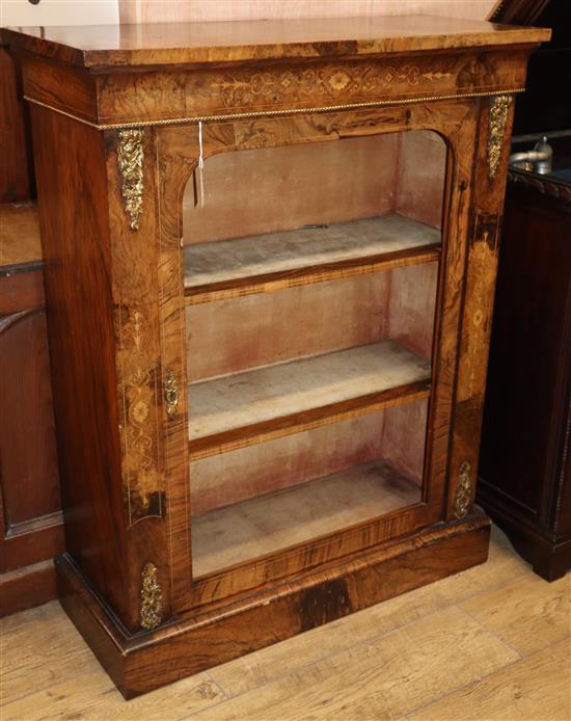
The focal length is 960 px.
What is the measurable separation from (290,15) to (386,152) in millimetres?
376

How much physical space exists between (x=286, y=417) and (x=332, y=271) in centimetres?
32

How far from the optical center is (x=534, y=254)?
223 cm

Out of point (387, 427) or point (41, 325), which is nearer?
point (41, 325)

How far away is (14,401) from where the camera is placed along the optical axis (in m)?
2.04

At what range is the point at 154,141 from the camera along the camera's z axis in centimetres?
160

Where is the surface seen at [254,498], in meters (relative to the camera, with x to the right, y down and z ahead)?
(-0.07, 0.33, 2.34)

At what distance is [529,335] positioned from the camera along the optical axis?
7.54 ft

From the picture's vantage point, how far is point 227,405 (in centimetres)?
202

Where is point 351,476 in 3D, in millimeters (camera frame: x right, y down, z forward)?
(166, 291, 2424)

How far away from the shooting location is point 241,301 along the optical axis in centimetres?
214

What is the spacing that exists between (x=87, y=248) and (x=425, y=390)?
0.85 m

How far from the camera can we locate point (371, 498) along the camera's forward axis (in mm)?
2309

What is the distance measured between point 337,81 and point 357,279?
650 millimetres

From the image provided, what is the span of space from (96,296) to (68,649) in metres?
0.85

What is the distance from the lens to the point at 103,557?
1.99 m

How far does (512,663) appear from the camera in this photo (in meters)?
2.09

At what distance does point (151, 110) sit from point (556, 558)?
1471 mm

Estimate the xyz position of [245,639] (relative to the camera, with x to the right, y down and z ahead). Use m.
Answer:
(-0.09, 0.60, 2.08)

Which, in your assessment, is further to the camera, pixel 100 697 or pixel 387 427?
pixel 387 427
